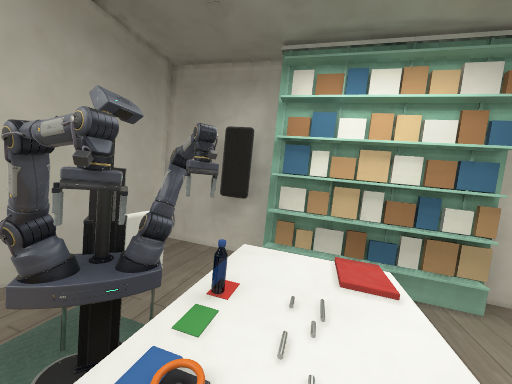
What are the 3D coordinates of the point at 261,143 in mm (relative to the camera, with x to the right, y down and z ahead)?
(85, -749, 3305)

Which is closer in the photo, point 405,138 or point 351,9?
point 351,9

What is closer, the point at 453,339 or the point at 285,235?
the point at 453,339

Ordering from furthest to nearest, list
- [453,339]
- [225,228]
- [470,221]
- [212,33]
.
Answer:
[225,228] > [212,33] > [470,221] > [453,339]

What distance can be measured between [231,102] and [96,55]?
5.710ft

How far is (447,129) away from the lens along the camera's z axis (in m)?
2.33

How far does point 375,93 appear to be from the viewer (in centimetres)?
250.8

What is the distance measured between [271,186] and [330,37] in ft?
6.39

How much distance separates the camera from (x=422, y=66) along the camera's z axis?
2.38m

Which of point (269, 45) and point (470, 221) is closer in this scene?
point (470, 221)

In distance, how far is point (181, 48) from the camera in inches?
123.66

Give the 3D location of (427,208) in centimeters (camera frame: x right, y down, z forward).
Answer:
(193.0, 18.6, 240.9)

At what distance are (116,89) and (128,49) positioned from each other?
599 millimetres

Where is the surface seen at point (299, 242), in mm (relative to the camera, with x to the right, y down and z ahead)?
(573, 666, 2821)

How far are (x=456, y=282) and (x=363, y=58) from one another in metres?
2.66

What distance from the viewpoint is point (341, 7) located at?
2.13 m

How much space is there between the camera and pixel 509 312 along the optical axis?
244.4 centimetres

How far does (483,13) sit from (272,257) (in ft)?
9.94

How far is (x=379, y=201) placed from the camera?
252.7 cm

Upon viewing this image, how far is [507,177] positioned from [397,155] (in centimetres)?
132.8

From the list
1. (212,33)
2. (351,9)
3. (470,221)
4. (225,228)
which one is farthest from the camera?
(225,228)

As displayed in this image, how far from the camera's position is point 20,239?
68.7cm

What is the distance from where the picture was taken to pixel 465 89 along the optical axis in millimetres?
2267
